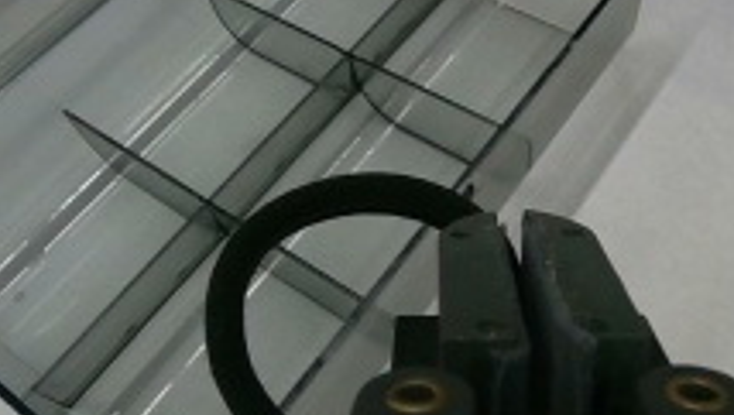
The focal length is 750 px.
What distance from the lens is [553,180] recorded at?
211mm

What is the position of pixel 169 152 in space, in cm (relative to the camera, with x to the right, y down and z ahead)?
(-6.1, -1.7, 24.3)

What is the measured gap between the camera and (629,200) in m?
0.20

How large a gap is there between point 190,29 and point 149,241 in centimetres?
8.2

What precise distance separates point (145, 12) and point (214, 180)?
55mm

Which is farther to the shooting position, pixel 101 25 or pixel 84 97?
pixel 84 97

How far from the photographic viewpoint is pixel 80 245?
229 mm

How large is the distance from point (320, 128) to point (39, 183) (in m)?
0.09

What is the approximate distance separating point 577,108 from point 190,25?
0.435 feet

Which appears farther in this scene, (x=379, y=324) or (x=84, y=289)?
(x=84, y=289)

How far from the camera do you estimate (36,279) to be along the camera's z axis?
22.6 cm

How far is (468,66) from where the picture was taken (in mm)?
239

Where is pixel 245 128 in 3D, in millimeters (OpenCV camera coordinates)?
(-38, -25, 242)

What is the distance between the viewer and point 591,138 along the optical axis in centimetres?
21.6

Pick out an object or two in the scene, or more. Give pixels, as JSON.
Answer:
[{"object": "black ring", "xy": [252, 289]}]

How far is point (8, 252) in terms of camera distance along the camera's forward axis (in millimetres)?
233

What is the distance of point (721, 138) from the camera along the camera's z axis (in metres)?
0.21

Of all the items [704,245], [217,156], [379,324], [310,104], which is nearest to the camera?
[379,324]
